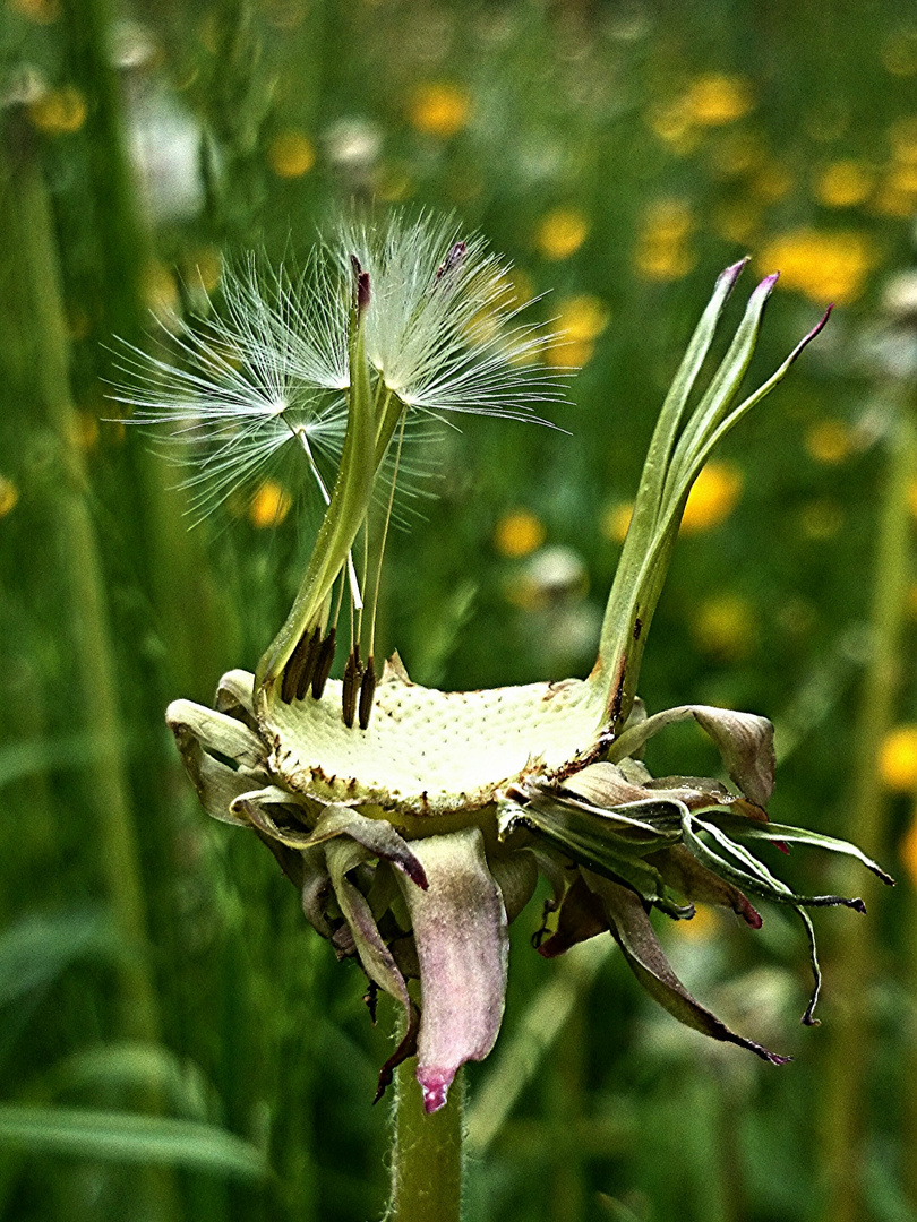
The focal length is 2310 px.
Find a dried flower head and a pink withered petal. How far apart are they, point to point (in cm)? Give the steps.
Dried flower head: at (485, 758), depth: about 11.6 cm
Pink withered petal: at (455, 957), depth: about 10.4 cm
Offset across the image: about 0.8 cm
Depth offset = 11.6 - 10.4 = 1.2 cm
Distance = sqrt(offset across the image^2 + depth offset^2) = sqrt(0.8^2 + 1.2^2) = 1.4 cm
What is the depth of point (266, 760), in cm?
11.3
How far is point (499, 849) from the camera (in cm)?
11.2
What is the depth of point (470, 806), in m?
0.111
